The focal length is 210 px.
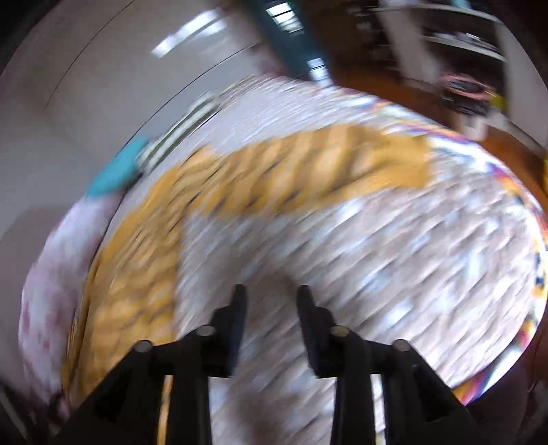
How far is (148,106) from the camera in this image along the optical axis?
155.0 centimetres

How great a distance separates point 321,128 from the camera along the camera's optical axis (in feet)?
0.722

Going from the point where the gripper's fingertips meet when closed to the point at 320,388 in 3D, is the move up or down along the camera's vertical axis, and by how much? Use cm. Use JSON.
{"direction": "down", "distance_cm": 4.5}

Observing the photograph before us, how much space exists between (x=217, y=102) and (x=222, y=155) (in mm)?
556

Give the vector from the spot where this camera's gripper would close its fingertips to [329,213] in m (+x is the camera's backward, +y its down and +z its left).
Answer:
(-0.020, -0.053, -0.042)

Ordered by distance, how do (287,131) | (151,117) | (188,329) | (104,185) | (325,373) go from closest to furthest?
(325,373)
(188,329)
(287,131)
(104,185)
(151,117)

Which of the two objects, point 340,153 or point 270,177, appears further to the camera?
point 270,177

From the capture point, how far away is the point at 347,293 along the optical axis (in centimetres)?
11.3

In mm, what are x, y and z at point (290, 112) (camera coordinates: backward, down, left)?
(-294, -197, -33)

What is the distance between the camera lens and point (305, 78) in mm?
2196

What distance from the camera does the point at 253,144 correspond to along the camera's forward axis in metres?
0.288

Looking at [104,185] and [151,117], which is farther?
[151,117]

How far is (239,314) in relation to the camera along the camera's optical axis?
0.097m

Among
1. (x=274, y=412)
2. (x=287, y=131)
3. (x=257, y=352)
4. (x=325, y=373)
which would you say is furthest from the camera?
(x=287, y=131)

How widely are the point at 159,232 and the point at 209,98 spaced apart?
0.650 m

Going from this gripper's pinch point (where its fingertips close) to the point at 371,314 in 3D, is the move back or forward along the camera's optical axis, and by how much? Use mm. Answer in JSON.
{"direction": "back", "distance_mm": 30}

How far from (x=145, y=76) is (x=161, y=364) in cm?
236.1

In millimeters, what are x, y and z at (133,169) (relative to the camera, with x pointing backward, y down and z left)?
(-771, -300, 618)

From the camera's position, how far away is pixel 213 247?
0.202m

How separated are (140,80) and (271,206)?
7.461 feet

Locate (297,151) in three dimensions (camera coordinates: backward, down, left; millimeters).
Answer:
(-217, -93, -30)

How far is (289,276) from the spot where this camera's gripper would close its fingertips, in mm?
18

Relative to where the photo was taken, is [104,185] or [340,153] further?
[104,185]

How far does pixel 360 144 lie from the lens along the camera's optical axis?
17.2 centimetres

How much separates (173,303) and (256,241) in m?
0.109

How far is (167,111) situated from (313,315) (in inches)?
90.17

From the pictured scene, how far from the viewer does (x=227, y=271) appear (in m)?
0.173
